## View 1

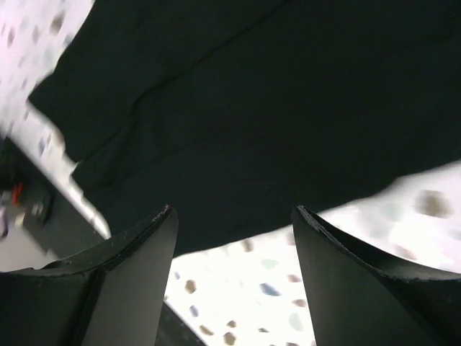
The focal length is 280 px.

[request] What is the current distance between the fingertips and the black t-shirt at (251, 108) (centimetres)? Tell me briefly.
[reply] Something like 11.1cm.
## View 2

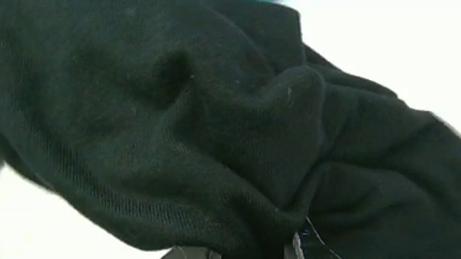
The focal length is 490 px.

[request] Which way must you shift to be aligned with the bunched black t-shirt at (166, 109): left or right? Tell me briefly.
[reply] Left, I think.
